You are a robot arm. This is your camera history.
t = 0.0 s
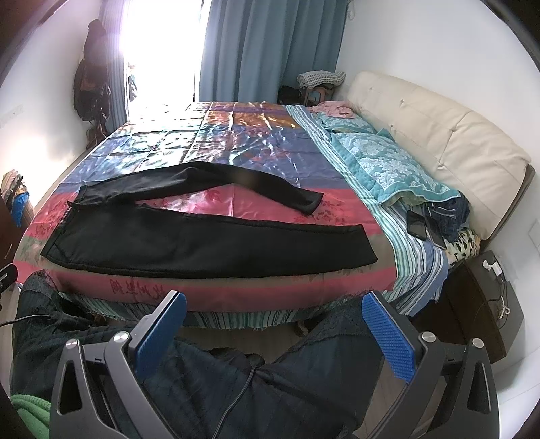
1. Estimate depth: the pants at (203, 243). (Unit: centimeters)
45.4 centimeters
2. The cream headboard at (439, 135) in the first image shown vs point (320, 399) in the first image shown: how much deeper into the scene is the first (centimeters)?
54.4 centimeters
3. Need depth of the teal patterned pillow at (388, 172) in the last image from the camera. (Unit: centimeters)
69.2 centimeters
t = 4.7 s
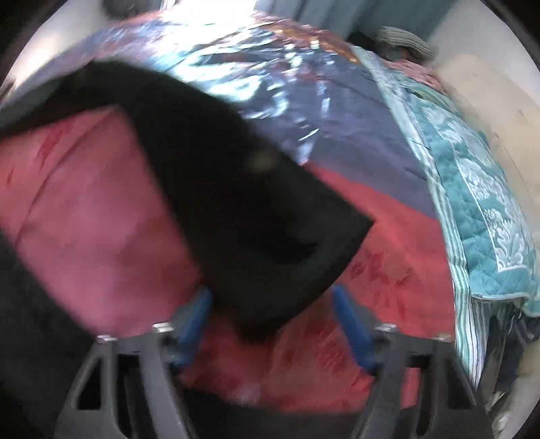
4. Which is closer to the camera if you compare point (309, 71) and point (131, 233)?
point (131, 233)
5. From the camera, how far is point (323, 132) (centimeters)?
24.2 centimeters
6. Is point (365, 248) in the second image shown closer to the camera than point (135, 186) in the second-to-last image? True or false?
true
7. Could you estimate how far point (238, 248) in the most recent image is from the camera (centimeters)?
13.3 centimeters
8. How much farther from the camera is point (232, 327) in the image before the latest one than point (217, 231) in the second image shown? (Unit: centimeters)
41.4 centimeters
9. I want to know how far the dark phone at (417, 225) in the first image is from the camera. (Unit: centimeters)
61.8 centimeters
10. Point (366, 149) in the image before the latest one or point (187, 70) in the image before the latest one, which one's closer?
point (366, 149) in the image before the latest one
